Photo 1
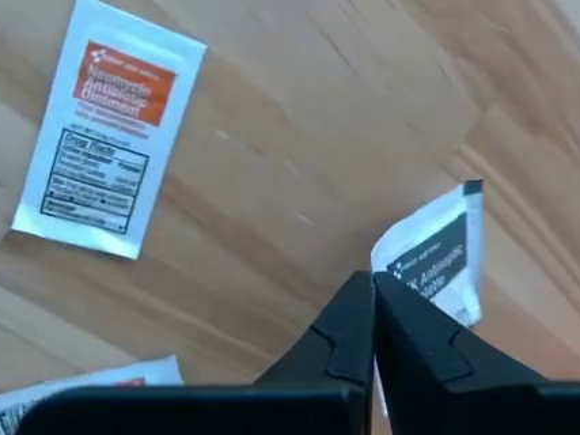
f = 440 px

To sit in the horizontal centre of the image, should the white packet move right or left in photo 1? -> right
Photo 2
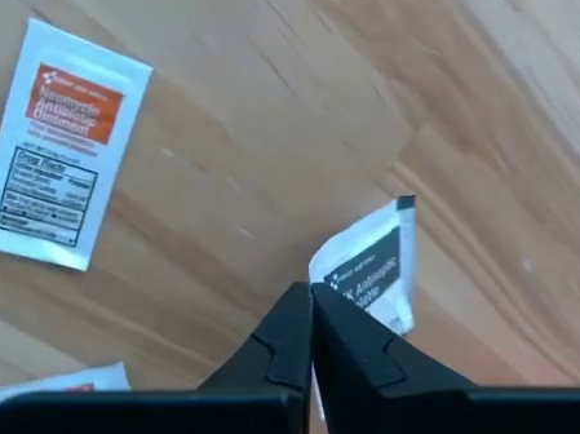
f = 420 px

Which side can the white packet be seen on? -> left
